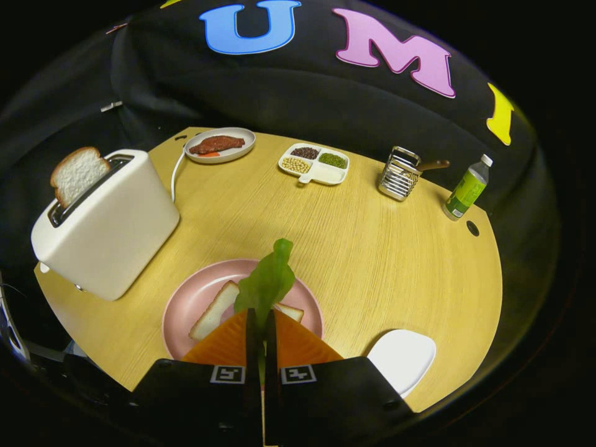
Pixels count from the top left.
In this image, the depth of the pink plate at (184,297) is roughly 22 cm.
The front-to-back separation from the white toaster at (108,223) back to the round wooden table at (388,260) is 15 cm.
Of the pair the surface at (436,236) and the white tray at (402,359), the one farther out is the surface at (436,236).
